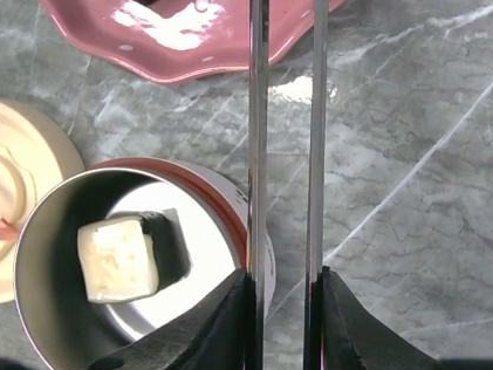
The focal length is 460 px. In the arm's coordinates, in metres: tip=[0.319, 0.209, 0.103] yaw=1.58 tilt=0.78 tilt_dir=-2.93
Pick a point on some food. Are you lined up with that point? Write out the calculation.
Food: pixel (131, 254)
Going straight down, the gripper lands at: (326, 237)
Offset right in the picture ≈ -0.092 m
Offset up in the picture ≈ -0.007 m
Picture right, in the arm's axes = (cos(yaw), sin(yaw)) = (cos(1.58), sin(1.58)) = (-0.009, 1.000)
Picture up, in the arm's axes = (-sin(yaw), cos(yaw)) = (-1.000, -0.009)
Move = offset right × picture right + offset up × picture up = -0.092 × (-0.009, 1.000) + (-0.007) × (-1.000, -0.009) = (0.008, -0.092) m
New position = tip + move = (0.319, 0.209) + (0.008, -0.092) = (0.327, 0.117) m
Length of the move = √(0.008² + (-0.092)²) = 0.092 m
Lined up (within 0.02 m)? 0.092 ≥ 0.02, so no
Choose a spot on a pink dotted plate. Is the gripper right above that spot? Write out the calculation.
Pink dotted plate: pixel (191, 34)
Going straight down, the gripper lands at: (326, 237)
Offset right in the picture ≈ -0.068 m
Offset up in the picture ≈ 0.102 m
Picture right, in the arm's axes = (cos(yaw), sin(yaw)) = (cos(1.58), sin(1.58)) = (-0.009, 1.000)
Picture up, in the arm's axes = (-sin(yaw), cos(yaw)) = (-1.000, -0.009)
Move = offset right × picture right + offset up × picture up = -0.068 × (-0.009, 1.000) + 0.102 × (-1.000, -0.009) = (-0.101, -0.069) m
New position = tip + move = (0.319, 0.209) + (-0.101, -0.069) = (0.218, 0.140) m
Length of the move = √((-0.101)² + (-0.069)²) = 0.122 m
Lined up (within 0.02 m)? 0.122 ≥ 0.02, so no
